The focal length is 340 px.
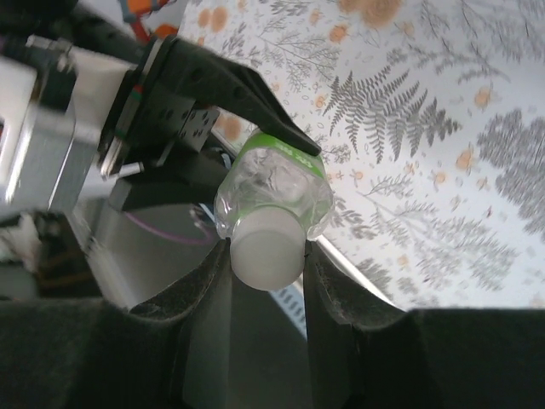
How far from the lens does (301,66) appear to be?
438 millimetres

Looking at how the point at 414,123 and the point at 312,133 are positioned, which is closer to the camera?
the point at 414,123

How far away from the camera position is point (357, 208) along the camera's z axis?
39.6cm

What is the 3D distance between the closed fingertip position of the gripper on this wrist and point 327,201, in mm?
55

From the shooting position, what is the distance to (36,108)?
114 millimetres

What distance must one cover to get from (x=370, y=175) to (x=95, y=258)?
823 mm

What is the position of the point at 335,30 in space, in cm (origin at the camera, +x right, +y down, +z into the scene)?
(7.4, -20.9, 40.3)

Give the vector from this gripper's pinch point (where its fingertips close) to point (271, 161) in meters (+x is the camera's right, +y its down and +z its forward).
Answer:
(0.000, -0.041, 0.027)

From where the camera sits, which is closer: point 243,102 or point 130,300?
point 243,102

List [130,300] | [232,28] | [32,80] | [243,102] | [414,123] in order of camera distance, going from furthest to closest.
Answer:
[130,300]
[232,28]
[414,123]
[243,102]
[32,80]

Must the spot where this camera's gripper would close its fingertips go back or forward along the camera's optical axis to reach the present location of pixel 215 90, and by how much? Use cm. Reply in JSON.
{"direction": "forward", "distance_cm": 2.9}

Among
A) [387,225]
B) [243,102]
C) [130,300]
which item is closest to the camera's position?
[243,102]

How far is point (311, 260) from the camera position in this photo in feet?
0.413

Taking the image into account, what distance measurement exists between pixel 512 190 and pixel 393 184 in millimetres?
108

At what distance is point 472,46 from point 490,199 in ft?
0.473

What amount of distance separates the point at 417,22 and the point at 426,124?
0.106 meters

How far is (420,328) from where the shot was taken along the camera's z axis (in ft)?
0.136

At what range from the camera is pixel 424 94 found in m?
0.340

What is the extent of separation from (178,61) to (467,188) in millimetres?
286

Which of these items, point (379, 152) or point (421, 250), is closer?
point (421, 250)

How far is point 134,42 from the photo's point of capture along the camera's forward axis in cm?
20.0

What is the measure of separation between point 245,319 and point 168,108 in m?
0.418

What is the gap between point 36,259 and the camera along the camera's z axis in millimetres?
1185

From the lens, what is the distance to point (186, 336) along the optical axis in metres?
0.067

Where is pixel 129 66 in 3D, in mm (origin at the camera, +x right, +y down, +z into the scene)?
(-72, -67, 164)

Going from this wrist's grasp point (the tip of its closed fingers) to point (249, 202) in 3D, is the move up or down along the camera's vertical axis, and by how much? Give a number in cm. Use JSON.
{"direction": "up", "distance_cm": 2.0}

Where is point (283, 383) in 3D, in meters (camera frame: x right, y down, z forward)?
(0.013, 0.262, 0.485)
